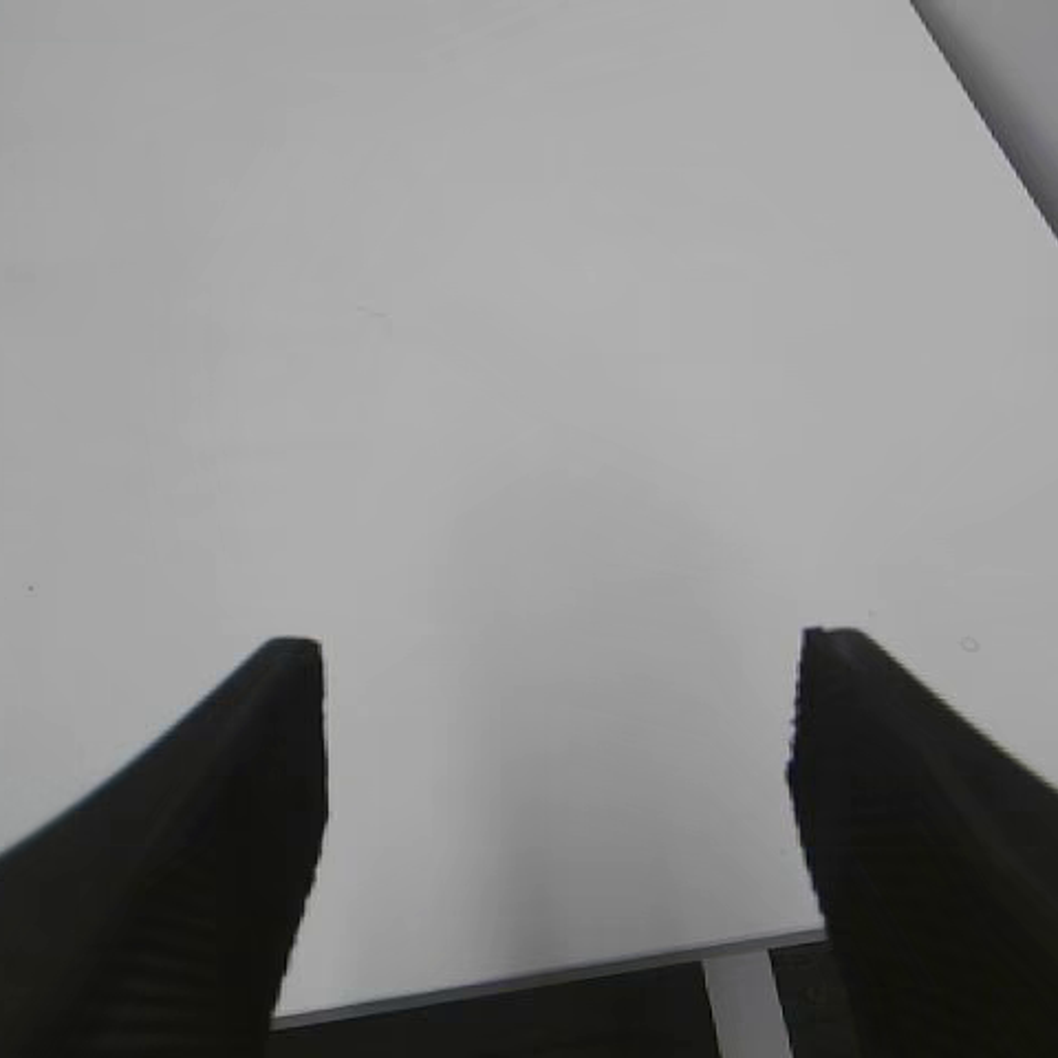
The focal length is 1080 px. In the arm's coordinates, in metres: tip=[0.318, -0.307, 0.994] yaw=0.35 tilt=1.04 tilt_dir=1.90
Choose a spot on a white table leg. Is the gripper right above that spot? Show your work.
White table leg: pixel (746, 1008)
Where the gripper would land: (523, 1043)
Offset right in the image ≈ 0.065 m
Offset up in the image ≈ 0.010 m
Image right, in the arm's axes = (cos(yaw), sin(yaw)) = (cos(0.35), sin(0.35)) = (0.939, 0.343)
Image up, in the arm's axes = (-sin(yaw), cos(yaw)) = (-0.343, 0.939)
Move = offset right · image right + offset up · image up = 0.065 · (0.939, 0.343) + 0.010 · (-0.343, 0.939) = (0.058, 0.032) m
Goal = tip + move = (0.318, -0.307) + (0.058, 0.032) = (0.376, -0.275) m
Length of the move = √(0.058² + 0.032²) = 0.066 m
Lined up (within 0.02 m)? 0.066 ≥ 0.02, so no
